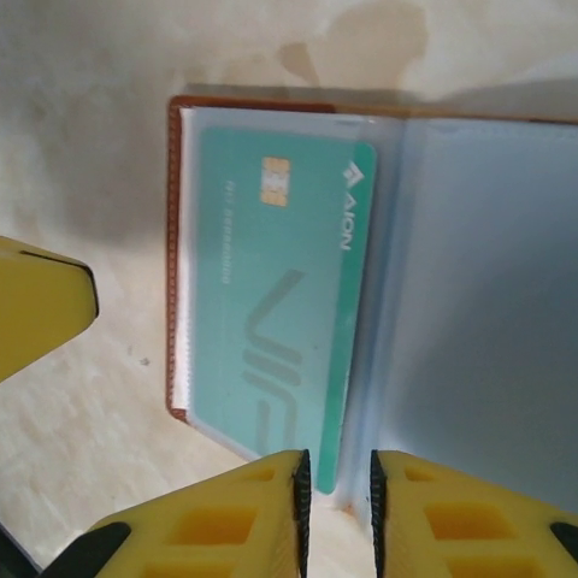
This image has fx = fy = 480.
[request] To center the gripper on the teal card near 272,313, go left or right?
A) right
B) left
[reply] B
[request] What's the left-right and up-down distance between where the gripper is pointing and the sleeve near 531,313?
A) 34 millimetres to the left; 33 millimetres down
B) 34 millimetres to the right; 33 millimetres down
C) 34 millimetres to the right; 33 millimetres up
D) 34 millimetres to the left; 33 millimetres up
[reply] C
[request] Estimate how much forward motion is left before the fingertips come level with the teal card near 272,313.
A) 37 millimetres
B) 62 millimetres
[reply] A
